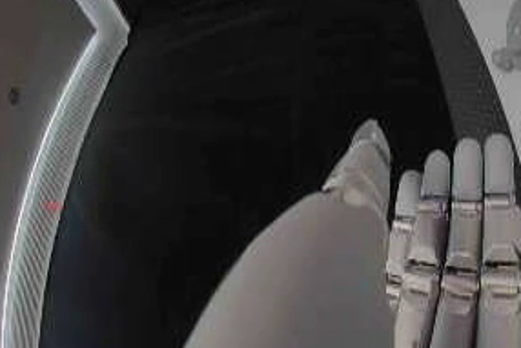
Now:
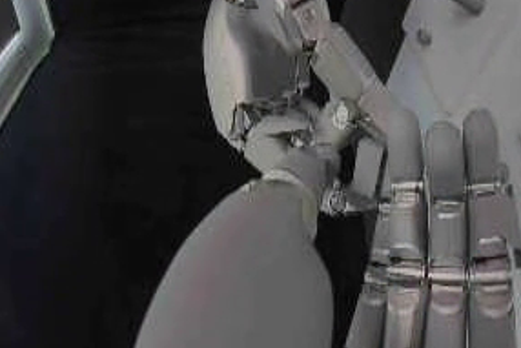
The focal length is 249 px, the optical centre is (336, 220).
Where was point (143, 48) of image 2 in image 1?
[212, 15]
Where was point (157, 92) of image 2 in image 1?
[234, 45]
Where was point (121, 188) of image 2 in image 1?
[212, 130]
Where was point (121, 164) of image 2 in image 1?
[210, 112]
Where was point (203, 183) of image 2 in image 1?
[289, 109]
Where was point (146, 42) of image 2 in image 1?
[214, 9]
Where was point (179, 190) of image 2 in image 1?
[268, 119]
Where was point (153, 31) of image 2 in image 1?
out of view
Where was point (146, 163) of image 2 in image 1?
[234, 104]
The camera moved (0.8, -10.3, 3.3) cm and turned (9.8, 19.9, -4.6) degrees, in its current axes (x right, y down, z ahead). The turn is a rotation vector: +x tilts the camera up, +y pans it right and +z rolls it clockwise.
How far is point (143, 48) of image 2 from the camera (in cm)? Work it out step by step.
Match in image 1: (212, 15)
Lens distortion: too large to triangulate
Depth by eye ≈ 96.8 cm
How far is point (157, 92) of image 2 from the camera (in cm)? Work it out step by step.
Match in image 1: (234, 45)
Lens distortion: too large to triangulate
Depth by eye ≈ 87.2 cm
